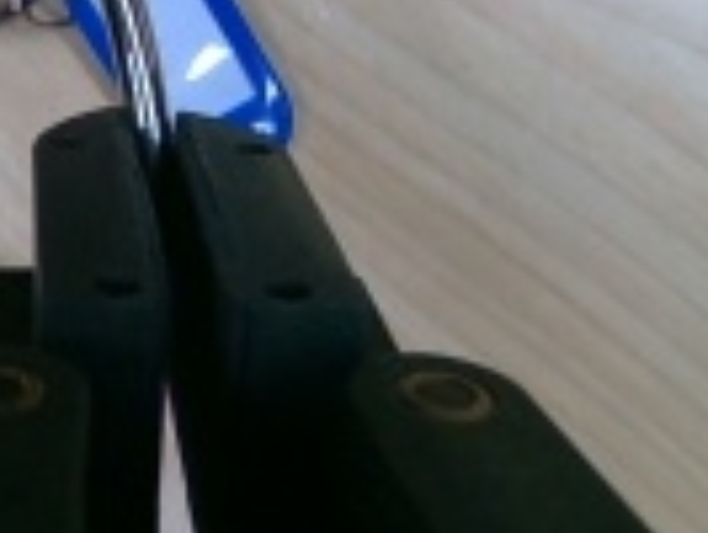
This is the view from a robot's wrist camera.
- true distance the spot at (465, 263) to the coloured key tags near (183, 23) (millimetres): 62
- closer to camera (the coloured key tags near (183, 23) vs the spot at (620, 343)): coloured key tags near (183, 23)
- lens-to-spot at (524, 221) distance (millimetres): 199
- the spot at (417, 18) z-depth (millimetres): 186
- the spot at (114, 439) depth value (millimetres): 80
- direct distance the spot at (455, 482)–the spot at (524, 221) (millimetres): 132
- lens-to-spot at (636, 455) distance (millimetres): 213
